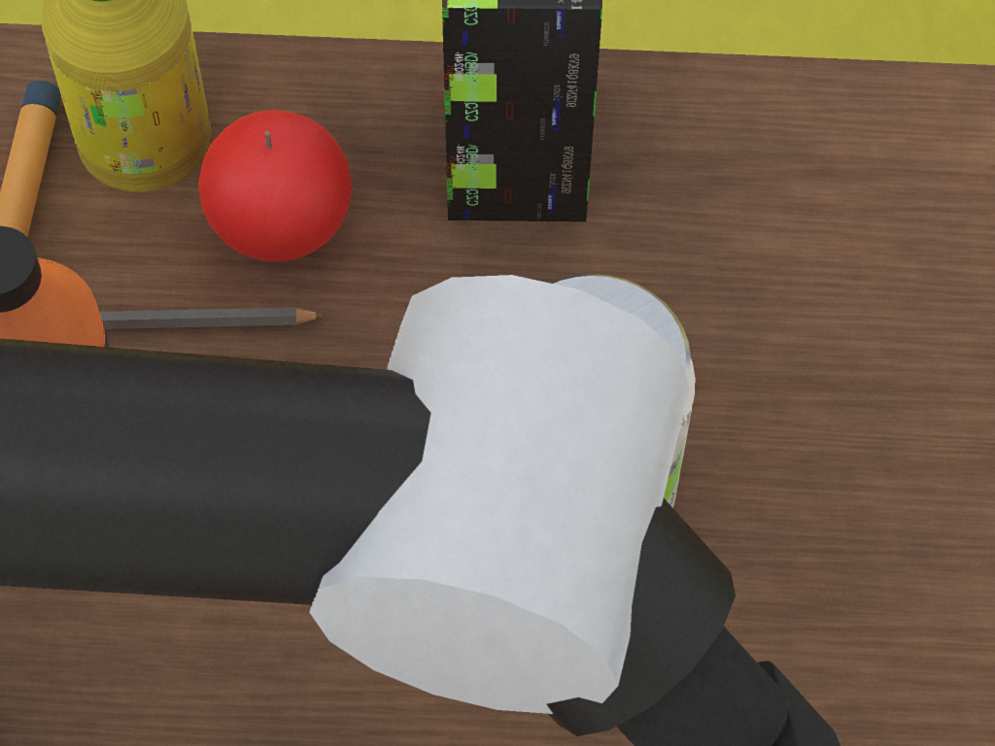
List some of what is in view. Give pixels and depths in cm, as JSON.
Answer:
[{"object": "pencil", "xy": [206, 318], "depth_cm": 96.3}]

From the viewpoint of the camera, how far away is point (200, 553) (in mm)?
634

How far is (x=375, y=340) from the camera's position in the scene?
0.97 metres

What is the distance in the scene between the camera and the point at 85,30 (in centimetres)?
91.6

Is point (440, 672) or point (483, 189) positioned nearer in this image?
point (440, 672)

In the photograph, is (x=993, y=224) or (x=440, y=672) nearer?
(x=440, y=672)

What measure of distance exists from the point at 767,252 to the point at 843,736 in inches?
9.13

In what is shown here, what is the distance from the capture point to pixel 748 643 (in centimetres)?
90.0

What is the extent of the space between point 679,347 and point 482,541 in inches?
8.99

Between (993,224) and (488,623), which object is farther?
(993,224)

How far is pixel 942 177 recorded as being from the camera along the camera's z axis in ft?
3.31

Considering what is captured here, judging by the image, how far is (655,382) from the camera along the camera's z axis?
66.9 cm

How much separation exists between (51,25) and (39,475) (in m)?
0.36

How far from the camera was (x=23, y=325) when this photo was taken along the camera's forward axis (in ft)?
2.67

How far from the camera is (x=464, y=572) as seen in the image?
0.62m

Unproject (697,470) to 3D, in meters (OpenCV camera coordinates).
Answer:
(0.087, 0.042, 0.937)

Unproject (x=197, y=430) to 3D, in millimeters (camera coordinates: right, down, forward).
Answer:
(-87, 17, 631)

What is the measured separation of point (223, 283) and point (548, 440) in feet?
1.23
